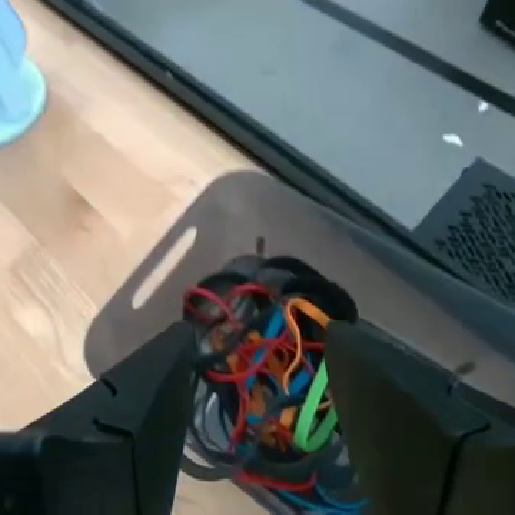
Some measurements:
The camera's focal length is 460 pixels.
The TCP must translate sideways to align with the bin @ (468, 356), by 0.14 m right.
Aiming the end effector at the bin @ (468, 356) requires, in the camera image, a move down.
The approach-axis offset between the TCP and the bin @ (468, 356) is 0.14 m.
